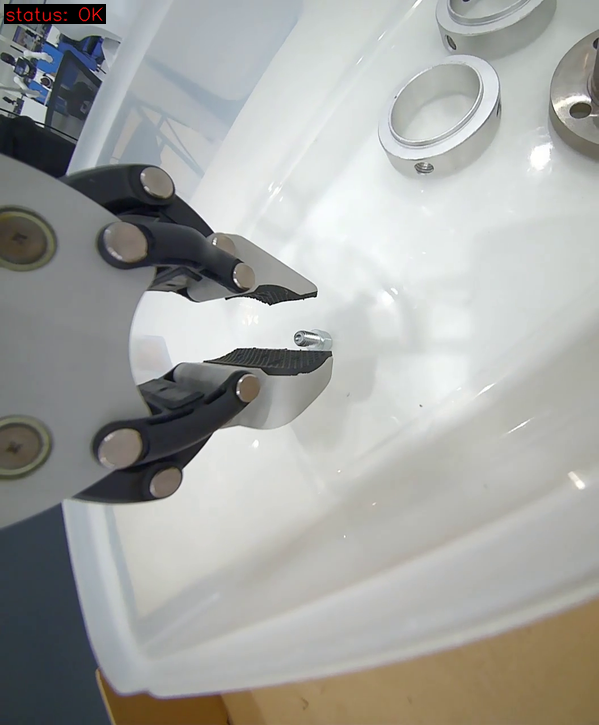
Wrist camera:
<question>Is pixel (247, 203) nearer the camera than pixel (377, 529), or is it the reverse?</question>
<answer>pixel (377, 529)</answer>
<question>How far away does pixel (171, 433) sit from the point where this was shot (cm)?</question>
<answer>6.6</answer>
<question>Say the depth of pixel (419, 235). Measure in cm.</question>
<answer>12.2</answer>
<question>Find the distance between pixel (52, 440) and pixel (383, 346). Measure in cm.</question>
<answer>11.5</answer>
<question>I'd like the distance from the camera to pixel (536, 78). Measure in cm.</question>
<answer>9.8</answer>
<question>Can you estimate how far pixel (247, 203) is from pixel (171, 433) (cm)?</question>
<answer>18.4</answer>
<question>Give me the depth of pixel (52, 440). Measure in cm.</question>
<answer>4.8</answer>
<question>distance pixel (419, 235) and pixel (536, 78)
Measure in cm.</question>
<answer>7.4</answer>
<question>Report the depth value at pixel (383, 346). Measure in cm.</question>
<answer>12.6</answer>
